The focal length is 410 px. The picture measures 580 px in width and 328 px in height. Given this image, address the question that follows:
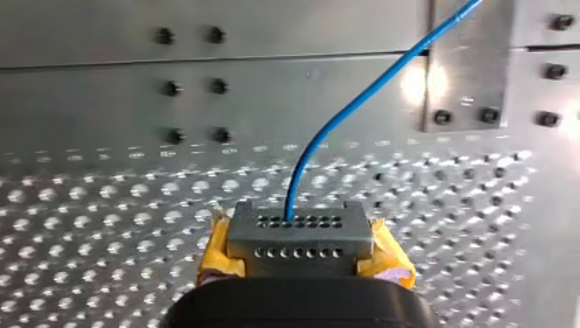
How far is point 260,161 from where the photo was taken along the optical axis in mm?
271

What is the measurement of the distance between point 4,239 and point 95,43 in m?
0.148

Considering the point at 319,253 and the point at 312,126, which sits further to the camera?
the point at 312,126

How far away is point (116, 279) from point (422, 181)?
0.221 meters

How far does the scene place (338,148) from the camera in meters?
0.271

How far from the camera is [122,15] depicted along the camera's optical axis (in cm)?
24.7

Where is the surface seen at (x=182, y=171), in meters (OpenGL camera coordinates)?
(-0.072, 0.003, -0.272)

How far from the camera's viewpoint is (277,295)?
8.2cm

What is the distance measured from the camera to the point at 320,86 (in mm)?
260

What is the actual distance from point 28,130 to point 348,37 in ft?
0.687

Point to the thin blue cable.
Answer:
[342,115]

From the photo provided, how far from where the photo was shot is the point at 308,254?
117 mm

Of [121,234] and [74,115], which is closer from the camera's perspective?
[74,115]

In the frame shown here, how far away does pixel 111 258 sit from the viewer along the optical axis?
11.22 inches

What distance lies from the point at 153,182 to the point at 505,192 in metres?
0.237

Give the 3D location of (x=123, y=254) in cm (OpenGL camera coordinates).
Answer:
(-11.6, -5.5, -28.5)

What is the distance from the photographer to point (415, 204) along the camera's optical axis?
0.926 ft

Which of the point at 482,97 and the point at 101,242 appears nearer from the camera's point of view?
the point at 482,97
